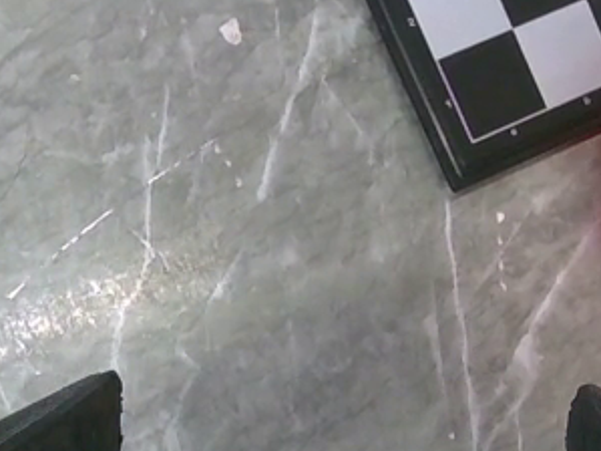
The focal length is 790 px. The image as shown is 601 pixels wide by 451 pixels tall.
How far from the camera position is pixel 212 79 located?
32.9 centimetres

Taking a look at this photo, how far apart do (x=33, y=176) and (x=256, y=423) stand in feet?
0.425

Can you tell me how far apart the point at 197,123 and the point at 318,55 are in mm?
57

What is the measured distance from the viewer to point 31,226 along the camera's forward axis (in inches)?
12.38

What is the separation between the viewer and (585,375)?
330 mm

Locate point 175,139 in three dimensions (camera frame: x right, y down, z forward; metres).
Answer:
(-0.049, -0.033, 0.324)

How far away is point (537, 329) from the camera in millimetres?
330

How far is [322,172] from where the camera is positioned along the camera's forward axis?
32.9 centimetres

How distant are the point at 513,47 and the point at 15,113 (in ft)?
0.652

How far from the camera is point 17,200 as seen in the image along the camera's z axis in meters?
0.315

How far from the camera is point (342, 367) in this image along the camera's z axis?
32.0 centimetres

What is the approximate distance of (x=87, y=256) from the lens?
315 millimetres

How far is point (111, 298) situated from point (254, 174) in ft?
0.246

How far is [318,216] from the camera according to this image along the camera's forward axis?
1.071 ft

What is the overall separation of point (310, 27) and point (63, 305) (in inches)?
5.90

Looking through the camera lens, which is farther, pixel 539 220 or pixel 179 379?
pixel 539 220

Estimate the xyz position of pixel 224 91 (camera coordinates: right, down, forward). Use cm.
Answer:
(-3.0, -5.3, 32.9)

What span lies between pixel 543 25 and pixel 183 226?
0.551 ft

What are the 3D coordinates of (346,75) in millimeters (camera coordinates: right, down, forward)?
(20, -62, 335)
